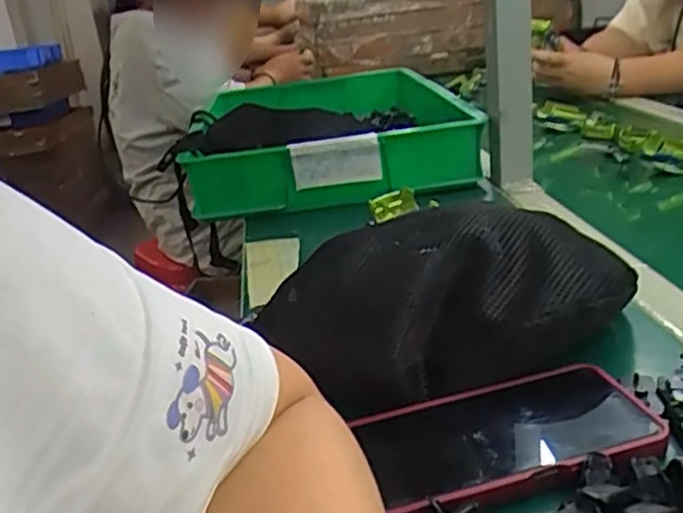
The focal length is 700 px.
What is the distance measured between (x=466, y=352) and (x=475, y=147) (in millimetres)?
425

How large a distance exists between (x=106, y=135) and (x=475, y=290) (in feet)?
3.891

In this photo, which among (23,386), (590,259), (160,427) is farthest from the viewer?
(590,259)

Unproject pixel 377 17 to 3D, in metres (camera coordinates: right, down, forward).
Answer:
(0.074, -0.485, 1.410)

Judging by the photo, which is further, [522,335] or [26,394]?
[522,335]

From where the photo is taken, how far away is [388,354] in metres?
0.417

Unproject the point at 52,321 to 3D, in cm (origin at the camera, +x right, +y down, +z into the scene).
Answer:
(-8.9, 2.0, 21.5)

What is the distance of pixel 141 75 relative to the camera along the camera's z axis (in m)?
1.285

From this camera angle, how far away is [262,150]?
0.780 m

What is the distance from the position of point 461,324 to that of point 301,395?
0.138m

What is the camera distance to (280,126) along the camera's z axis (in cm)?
88.7

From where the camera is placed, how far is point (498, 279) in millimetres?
429

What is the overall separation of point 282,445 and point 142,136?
1141 millimetres

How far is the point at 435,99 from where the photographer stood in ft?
3.168

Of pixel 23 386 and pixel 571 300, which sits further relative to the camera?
pixel 571 300

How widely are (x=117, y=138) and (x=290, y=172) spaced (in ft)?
2.349

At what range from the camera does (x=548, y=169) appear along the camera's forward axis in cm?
113.5

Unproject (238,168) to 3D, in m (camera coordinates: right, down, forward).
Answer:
(-0.116, -0.099, 0.783)

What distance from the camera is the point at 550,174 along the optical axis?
1146mm

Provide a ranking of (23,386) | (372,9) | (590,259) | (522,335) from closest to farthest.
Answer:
(23,386), (522,335), (590,259), (372,9)

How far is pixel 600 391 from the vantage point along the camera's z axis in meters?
0.419

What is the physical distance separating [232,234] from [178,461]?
3.833ft

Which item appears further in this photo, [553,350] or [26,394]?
[553,350]
